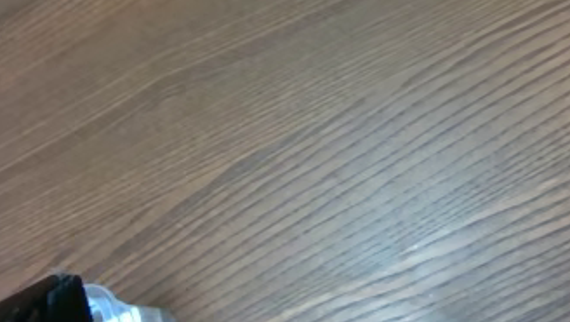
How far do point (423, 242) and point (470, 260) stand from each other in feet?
0.11

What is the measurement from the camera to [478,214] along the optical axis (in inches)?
15.35

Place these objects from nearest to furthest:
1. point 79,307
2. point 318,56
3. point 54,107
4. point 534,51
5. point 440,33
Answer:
1. point 79,307
2. point 534,51
3. point 440,33
4. point 318,56
5. point 54,107

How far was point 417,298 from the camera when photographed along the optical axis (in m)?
0.39

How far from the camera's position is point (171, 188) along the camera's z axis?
0.47 m

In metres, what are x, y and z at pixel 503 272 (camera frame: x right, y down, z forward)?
(0.148, 0.075, 0.376)

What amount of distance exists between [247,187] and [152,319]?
114 mm

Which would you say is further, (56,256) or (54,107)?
(54,107)

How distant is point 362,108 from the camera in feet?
1.43

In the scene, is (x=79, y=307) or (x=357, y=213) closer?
(x=79, y=307)

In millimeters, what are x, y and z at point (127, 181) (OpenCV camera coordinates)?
(-127, 16, 482)

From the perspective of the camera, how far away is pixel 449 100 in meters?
0.41

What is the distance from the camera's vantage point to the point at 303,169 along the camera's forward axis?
438 mm

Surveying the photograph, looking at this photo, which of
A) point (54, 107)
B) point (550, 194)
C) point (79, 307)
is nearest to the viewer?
point (79, 307)

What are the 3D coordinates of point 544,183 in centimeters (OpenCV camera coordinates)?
(18.2, 1.6, 38.0)

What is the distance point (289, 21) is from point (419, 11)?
0.362 ft

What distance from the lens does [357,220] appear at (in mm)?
416

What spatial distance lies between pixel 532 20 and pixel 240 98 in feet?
0.79

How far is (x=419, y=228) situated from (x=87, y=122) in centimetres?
29.8

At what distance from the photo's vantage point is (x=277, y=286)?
0.42m

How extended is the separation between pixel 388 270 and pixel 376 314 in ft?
0.10

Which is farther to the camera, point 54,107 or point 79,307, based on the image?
point 54,107

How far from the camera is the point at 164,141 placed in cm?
48.1
